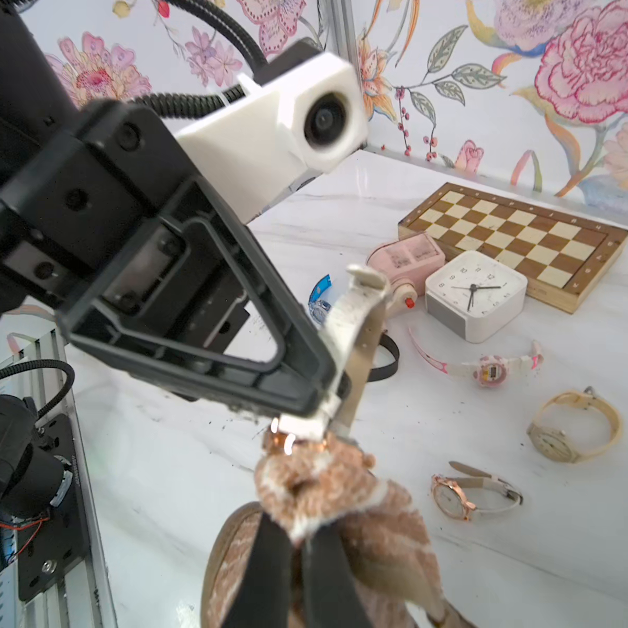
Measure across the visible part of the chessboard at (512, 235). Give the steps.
Actual size: about 24.4 cm
Endpoints: (427, 198), (602, 274)
Apparent size = sqrt((602 - 427)^2 + (274 - 198)^2) = 191 px
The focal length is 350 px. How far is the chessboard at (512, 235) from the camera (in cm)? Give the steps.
Distance from the camera = focal length * actual size / apparent size = 350 * 24.4 / 191 = 44.7 cm
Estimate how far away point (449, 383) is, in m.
0.380
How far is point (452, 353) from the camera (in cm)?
40.3
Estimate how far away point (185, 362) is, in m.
0.102
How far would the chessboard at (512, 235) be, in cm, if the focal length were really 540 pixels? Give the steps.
Distance from the camera = focal length * actual size / apparent size = 540 * 24.4 / 191 = 69.0 cm
